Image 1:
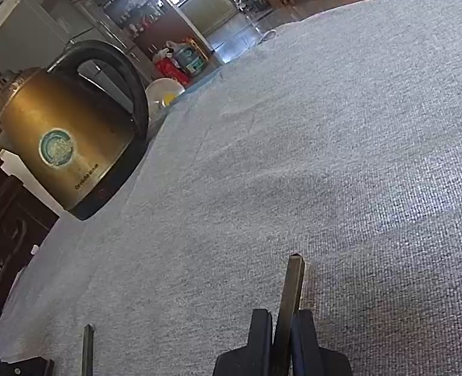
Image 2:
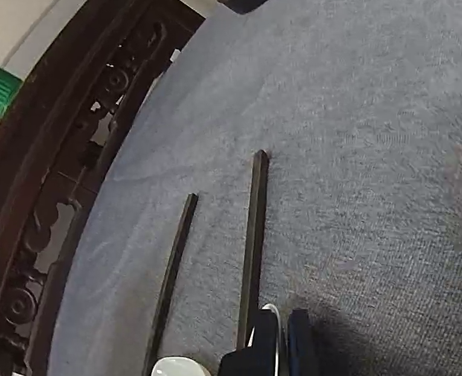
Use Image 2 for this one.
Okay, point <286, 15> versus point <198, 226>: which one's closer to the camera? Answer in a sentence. That would be point <198, 226>.
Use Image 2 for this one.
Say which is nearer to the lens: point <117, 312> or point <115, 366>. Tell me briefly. Point <115, 366>, it seems.
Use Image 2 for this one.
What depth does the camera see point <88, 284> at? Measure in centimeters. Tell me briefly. 38.3 cm, roughly.
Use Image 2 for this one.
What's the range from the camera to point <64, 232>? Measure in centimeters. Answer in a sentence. I'd say 54.4 cm.
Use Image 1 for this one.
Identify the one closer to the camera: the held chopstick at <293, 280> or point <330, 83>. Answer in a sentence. The closer one is the held chopstick at <293, 280>.
